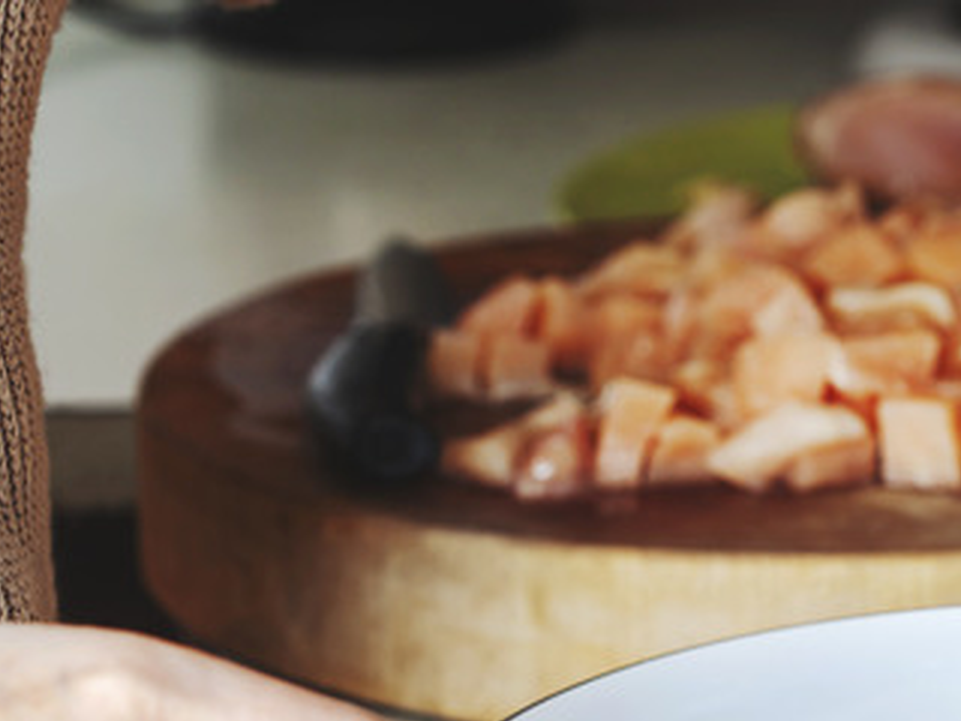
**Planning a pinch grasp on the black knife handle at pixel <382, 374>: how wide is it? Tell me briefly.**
It measures about 3 centimetres.

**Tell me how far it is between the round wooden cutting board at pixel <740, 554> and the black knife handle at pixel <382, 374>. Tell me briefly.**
That's roughly 15 centimetres.

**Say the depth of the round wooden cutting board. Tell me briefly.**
It's about 99 centimetres away.

